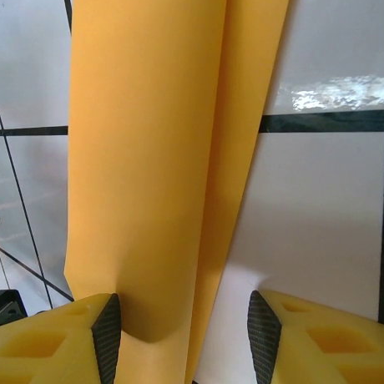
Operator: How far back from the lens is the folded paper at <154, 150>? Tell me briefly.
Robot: It's roughly 7.5 centimetres from the lens.
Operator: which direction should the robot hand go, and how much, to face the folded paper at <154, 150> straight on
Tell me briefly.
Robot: Translate 0.7 centimetres left and 4.6 centimetres up.
